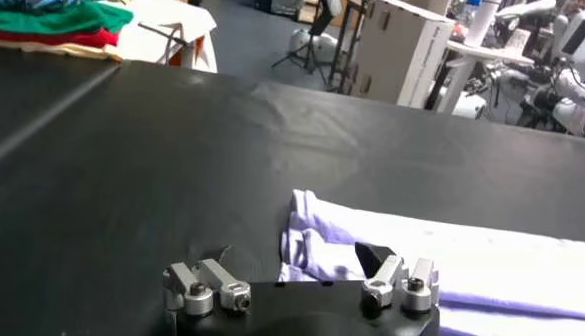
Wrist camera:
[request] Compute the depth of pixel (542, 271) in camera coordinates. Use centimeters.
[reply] Pixel (542, 271) sits about 28.4 cm away.
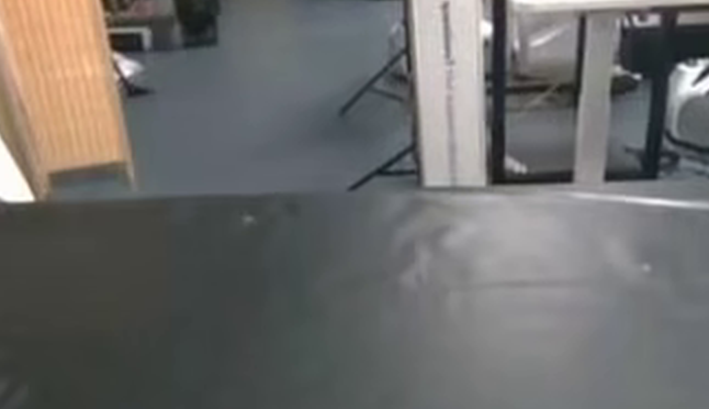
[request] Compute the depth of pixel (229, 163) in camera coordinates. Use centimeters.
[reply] Pixel (229, 163) sits about 296.4 cm away.
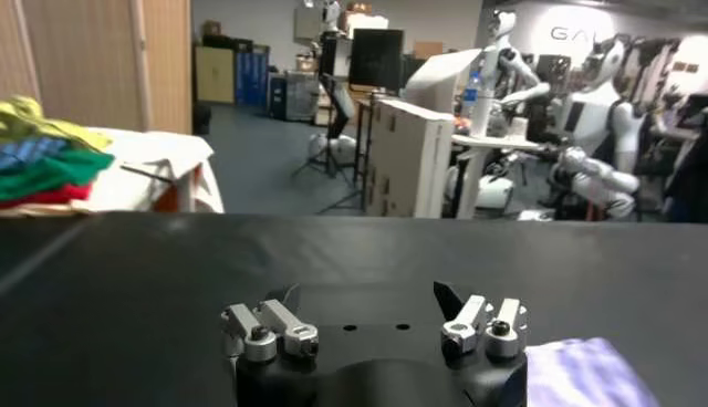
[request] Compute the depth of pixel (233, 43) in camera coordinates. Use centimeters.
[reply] Pixel (233, 43) sits about 678.5 cm away.
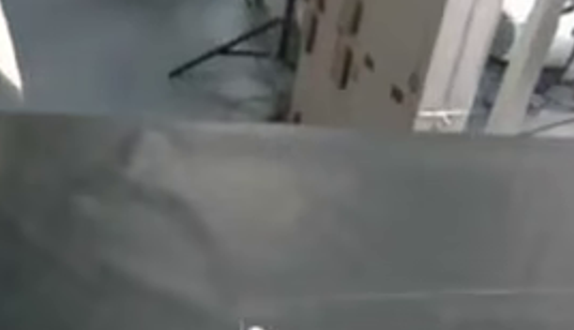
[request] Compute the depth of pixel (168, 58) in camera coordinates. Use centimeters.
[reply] Pixel (168, 58) sits about 246.8 cm away.
